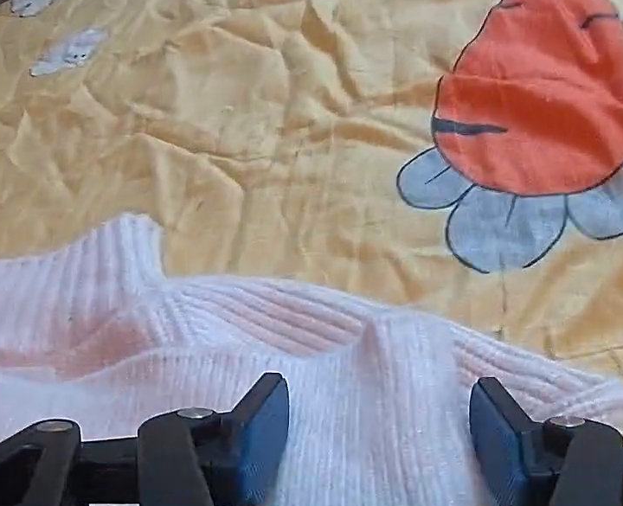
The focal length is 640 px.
The depth of the surface at (221, 176) is 11.1 in.
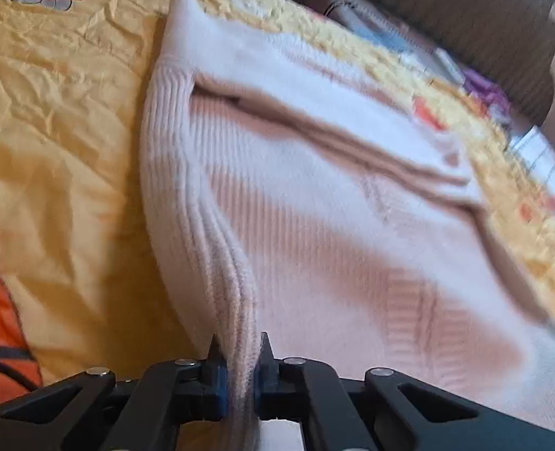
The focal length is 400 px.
The depth of the surface at (18, 57) is 9.8 in.
